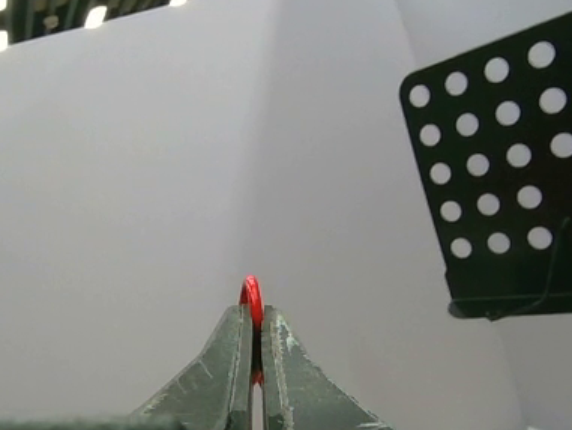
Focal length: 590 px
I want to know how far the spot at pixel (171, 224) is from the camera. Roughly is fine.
86 centimetres
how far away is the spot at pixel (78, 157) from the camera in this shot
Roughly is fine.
81 centimetres
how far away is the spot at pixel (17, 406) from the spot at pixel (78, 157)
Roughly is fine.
35 centimetres
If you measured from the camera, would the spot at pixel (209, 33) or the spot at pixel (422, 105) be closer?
the spot at pixel (422, 105)
